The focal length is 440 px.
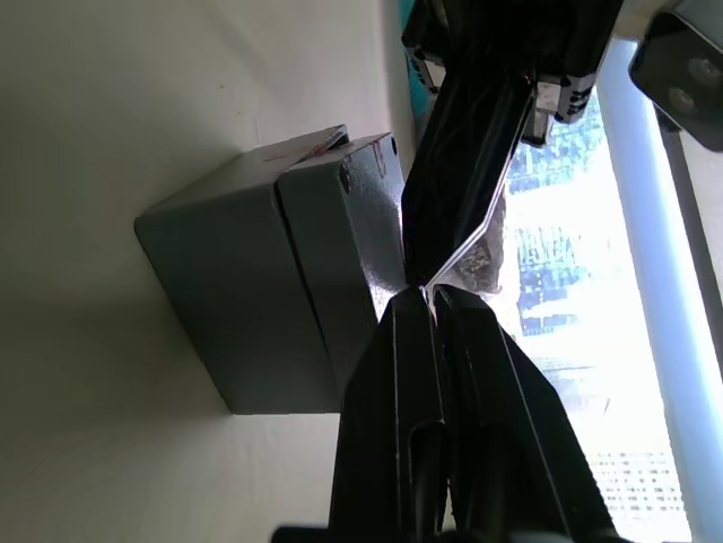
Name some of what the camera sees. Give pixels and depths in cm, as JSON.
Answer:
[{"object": "deeper grey plastic box", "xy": [244, 311], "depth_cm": 11.0}]

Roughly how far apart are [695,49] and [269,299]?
129mm

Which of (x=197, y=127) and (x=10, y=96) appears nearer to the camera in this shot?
(x=10, y=96)

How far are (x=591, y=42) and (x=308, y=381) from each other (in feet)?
0.375

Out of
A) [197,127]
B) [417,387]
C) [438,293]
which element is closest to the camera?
[417,387]

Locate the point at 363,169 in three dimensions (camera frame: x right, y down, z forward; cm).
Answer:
(0.0, -2.5, 10.9)

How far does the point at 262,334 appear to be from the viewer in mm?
113

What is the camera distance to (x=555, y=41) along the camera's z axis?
11.4 cm

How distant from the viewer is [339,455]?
2.39 inches

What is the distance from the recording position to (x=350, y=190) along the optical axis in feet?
0.324

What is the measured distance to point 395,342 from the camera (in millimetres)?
75

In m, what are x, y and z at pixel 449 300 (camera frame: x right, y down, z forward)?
(0.017, 0.006, 0.086)

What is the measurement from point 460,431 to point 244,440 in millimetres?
92

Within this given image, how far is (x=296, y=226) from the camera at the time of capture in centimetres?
9.9

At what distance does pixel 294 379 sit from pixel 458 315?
0.058 meters

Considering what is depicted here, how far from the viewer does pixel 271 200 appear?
9.5 cm

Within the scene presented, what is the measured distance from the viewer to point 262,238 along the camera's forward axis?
3.96 inches

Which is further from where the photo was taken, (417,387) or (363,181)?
(363,181)
